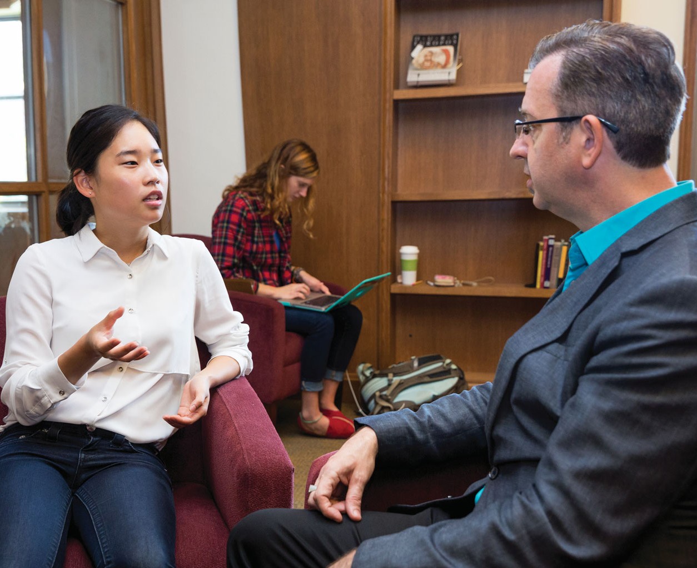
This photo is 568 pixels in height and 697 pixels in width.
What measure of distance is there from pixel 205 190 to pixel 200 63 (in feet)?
2.32

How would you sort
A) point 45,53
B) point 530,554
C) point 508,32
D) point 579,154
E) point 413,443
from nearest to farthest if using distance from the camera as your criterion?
point 530,554 < point 579,154 < point 413,443 < point 45,53 < point 508,32

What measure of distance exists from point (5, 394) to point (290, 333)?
5.52 feet

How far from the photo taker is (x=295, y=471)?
254 centimetres

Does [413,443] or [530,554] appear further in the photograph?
[413,443]

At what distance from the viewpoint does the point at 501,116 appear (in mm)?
3410

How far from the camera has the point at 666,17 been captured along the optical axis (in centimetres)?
307

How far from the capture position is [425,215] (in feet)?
11.8

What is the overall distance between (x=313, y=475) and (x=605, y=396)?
0.61 m

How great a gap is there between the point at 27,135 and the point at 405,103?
6.14 ft

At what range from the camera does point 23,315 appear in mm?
1372

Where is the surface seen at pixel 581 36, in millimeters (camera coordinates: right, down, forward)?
(362, -386, 1008)

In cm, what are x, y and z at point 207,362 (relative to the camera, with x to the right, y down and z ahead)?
(-37, 20, 170)

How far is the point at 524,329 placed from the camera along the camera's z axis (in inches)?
39.9

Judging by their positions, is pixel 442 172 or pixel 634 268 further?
pixel 442 172

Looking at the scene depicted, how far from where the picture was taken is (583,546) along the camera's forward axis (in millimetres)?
796

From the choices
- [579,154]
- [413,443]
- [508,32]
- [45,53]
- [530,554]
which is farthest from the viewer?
[508,32]

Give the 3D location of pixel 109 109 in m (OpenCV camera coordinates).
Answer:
(-0.57, -0.41, 1.54)

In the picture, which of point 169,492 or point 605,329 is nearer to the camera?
point 605,329

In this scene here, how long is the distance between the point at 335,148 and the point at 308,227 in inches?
18.6

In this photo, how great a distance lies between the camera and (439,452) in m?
1.21

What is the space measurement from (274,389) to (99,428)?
4.68ft

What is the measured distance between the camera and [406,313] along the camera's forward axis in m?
3.67
